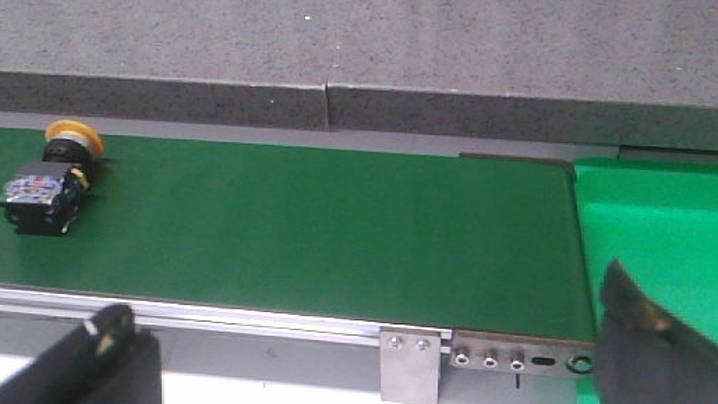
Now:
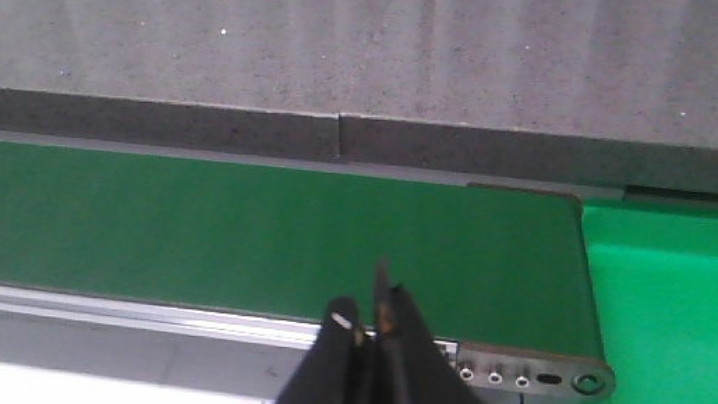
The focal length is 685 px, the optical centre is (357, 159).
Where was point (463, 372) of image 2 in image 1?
[458, 358]
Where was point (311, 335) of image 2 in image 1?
[307, 326]
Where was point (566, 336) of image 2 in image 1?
[560, 317]
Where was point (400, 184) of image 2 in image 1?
[391, 158]
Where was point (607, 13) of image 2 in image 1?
out of view
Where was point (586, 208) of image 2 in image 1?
[579, 169]
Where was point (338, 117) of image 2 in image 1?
[324, 88]
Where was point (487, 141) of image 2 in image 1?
[478, 107]
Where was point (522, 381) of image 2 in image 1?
[516, 364]
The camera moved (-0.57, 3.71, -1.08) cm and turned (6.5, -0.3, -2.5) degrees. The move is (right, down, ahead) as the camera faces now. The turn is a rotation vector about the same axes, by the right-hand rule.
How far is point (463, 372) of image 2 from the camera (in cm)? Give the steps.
Same point in image 1: (458, 358)
Lens distortion: small
Without the rotation = (458, 358) rotated by (-6.5, 0.3, 2.5) degrees = (455, 450)
Disparity in y = 450 - 372 = 78 px
Pixels from centre = 450 - 159 = 291 px
Depth = (focal length * move down - pixels from centre * move ahead) / disparity = (685 * 3.71 - 291 * (-1.08)) / 78 = (2541.35 - (-314.28)) / 78 = 2855.63 / 78 = 36.6 cm
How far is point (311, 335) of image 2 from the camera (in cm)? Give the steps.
Same point in image 1: (307, 326)
Lens distortion: small
Without the rotation = (307, 326) rotated by (-6.5, 0.3, 2.5) degrees = (300, 409)
Disparity in y = 409 - 335 = 74 px
Pixels from centre = 409 - 159 = 250 px
Depth = (focal length * move down - pixels from centre * move ahead) / disparity = (685 * 3.71 - 250 * (-1.08)) / 74 = (2541.35 - (-270)) / 74 = 2811.35 / 74 = 38.0 cm
